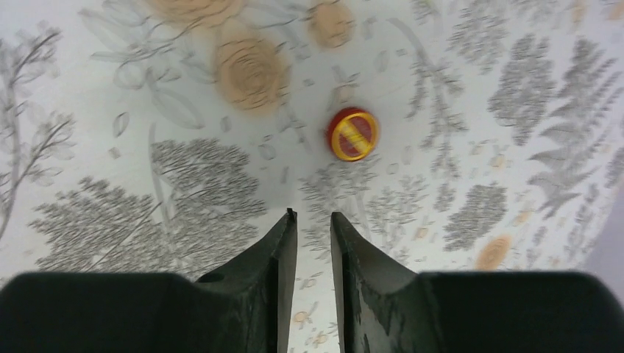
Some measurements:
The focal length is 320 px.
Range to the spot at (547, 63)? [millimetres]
Approximately 197 mm
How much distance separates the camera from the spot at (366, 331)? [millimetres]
Approximately 57 mm
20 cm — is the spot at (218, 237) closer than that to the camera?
Yep
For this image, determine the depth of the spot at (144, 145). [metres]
Approximately 0.12 m
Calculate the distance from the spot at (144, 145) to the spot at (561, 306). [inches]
Approximately 5 in
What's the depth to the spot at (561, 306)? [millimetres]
Approximately 31 mm
